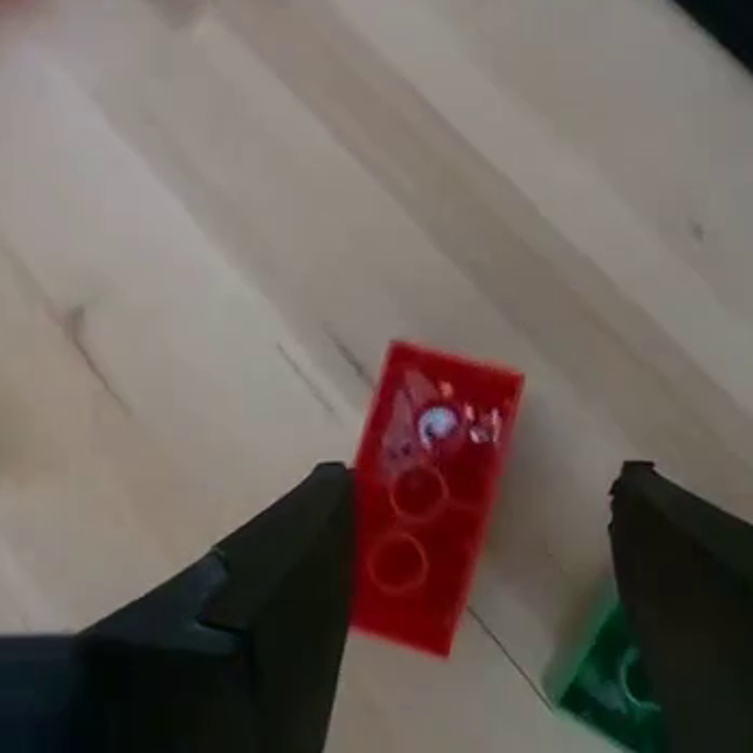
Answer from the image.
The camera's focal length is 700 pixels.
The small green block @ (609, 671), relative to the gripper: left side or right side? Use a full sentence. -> Aligning the TCP with the small green block @ (609, 671) requires a shift to the right.
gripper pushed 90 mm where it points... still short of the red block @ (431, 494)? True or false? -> false
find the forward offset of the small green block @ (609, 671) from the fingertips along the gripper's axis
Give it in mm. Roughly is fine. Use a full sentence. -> Moving straight along its axis, the tool tip reaches the level of the small green block @ (609, 671) after 36 mm.
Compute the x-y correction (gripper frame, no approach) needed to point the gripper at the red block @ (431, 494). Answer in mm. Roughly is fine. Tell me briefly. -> It's 8 mm left and 24 mm down.
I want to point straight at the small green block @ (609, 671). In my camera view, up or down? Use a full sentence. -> In the camera picture, the vertical way to aim at the small green block @ (609, 671) is down.
